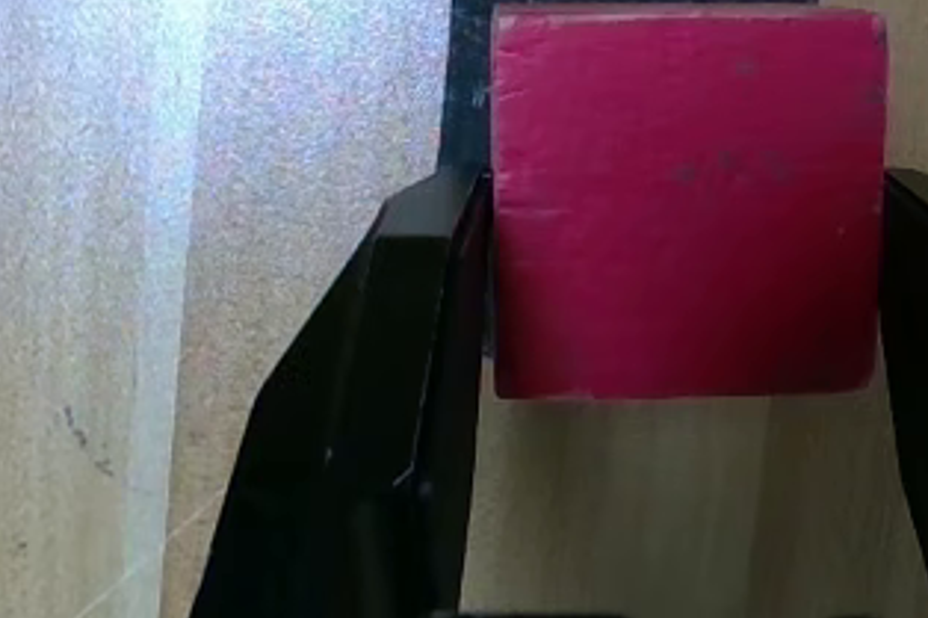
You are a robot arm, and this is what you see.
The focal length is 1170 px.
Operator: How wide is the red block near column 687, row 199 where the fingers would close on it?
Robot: About 1.5 in.
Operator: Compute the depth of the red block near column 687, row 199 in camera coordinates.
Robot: The red block near column 687, row 199 sits about 4.5 in away.
